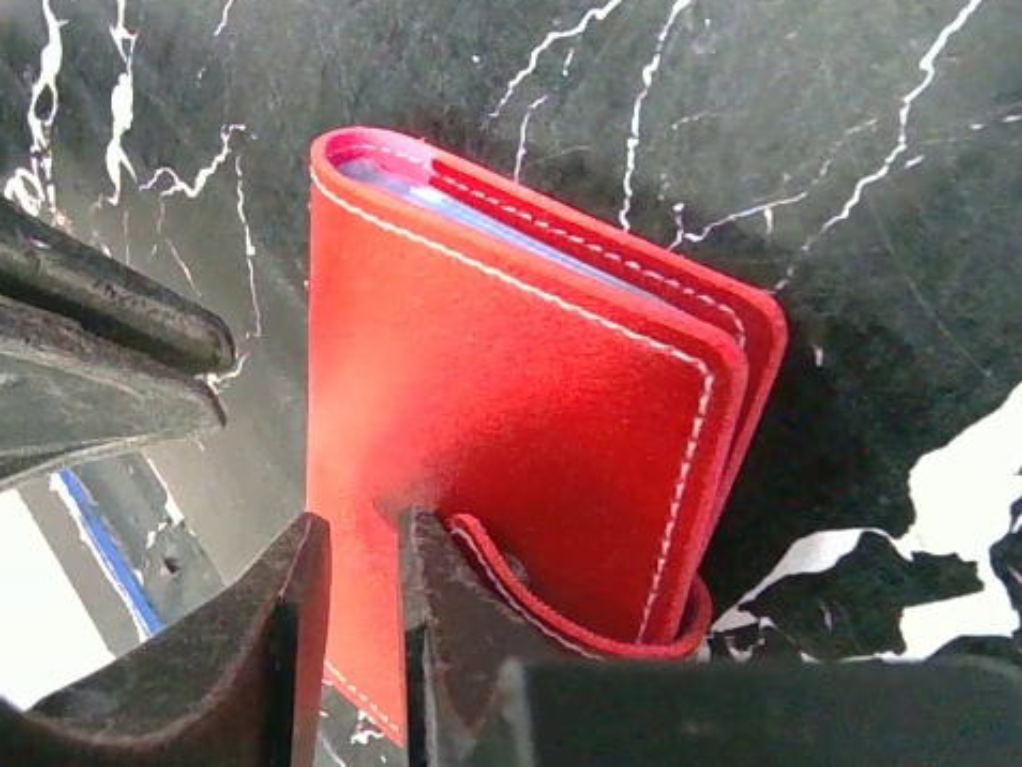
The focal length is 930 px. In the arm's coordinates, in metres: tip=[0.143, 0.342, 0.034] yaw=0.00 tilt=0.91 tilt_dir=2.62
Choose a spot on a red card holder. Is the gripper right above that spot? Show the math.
Red card holder: at (543, 365)
Spot straight below the gripper: (381, 522)
Gap right in the picture ≈ 0.031 m
Gap up in the picture ≈ 0.038 m
Picture right, in the arm's axes = (cos(yaw), sin(yaw)) = (cos(0.00), sin(0.00)) = (1.000, 0.000)
Picture up, in the arm's axes = (-sin(yaw), cos(yaw)) = (0.000, 1.000)
Move = gap right * picture right + gap up * picture up = 0.031 * (1.000, 0.000) + 0.038 * (0.000, 1.000) = (0.031, 0.038) m
New position = tip + move = (0.143, 0.342) + (0.031, 0.038) = (0.174, 0.380) m
Distance to move = sqrt(0.031^2 + 0.038^2) = 0.049 m
Lined up (within 0.02 m)? 0.049 >= 0.02, so no
